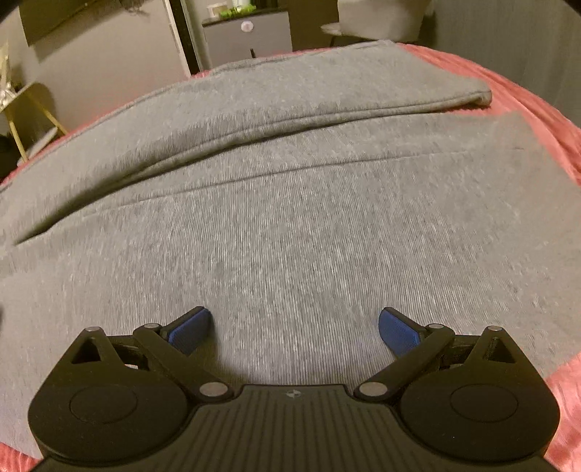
From this vantage point, how far off is the padded chair at (378, 22)? (Unit: cm) Round it. Tell me briefly.

About 86 centimeters.

Which is further off, point (156, 423) or the grey cabinet at (247, 36)? Tell me briefly.

The grey cabinet at (247, 36) is further away.

How far are point (159, 341) and the padded chair at (378, 22) from each other? (Unit: cm) Round it. Tell me briefly.

It comes to 137 centimeters.

Is point (422, 39) nearer to the point the photo was taken from than point (202, 408)? Reply YES or NO.

NO

For point (291, 381) and point (126, 85), which is farther from the camera? Tell me briefly.

It's point (126, 85).

Depth of point (159, 341) from the viewer? (Unit: cm) Round it. Tell me briefly.

Its depth is about 8 centimeters.

I want to know how far the grey cabinet at (247, 36) is from point (202, 408). (Unit: cm) Round it. Tell me briefly.

Somewhere around 143 centimeters.

Estimate how far from the lens point (283, 35) is. (Unit: cm) Round it. Tell me briefly.

Around 103 centimeters.

